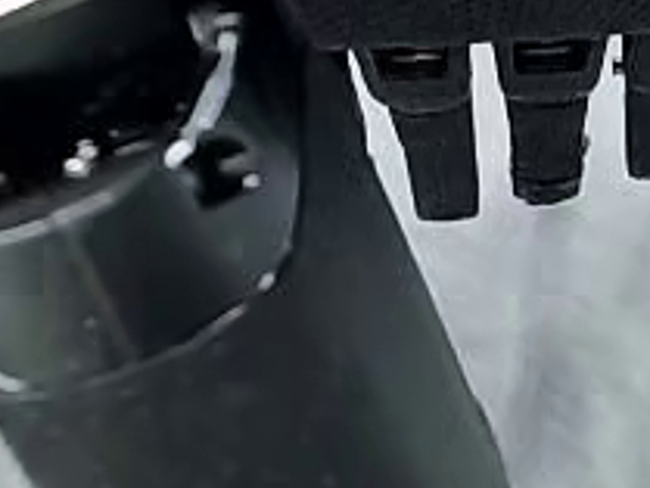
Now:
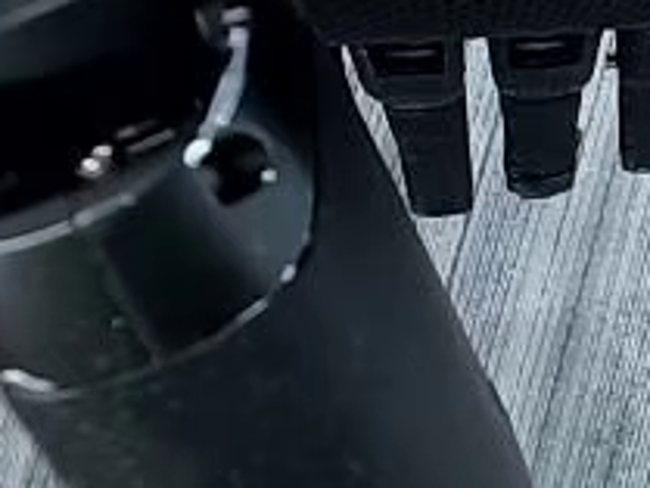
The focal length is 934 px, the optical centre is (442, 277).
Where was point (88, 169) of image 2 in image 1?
on the gripper
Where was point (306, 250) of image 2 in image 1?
on the gripper
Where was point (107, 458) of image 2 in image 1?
on the gripper
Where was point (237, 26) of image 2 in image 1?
on the gripper
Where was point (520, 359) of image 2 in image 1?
out of view
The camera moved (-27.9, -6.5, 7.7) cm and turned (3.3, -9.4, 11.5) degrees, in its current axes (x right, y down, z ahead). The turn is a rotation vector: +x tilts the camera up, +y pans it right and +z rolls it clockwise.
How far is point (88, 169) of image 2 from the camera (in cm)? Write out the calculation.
Match in image 1: it moves with the camera, so can't triangulate
Estimated depth ≈ 5.7 cm
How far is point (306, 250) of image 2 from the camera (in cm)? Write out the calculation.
Match in image 1: it moves with the camera, so can't triangulate
Estimated depth ≈ 6.1 cm
